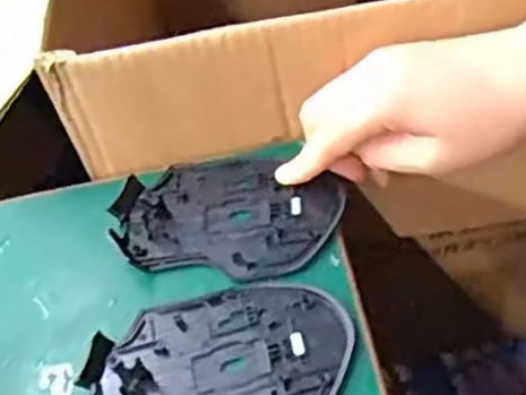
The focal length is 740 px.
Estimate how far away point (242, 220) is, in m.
0.38
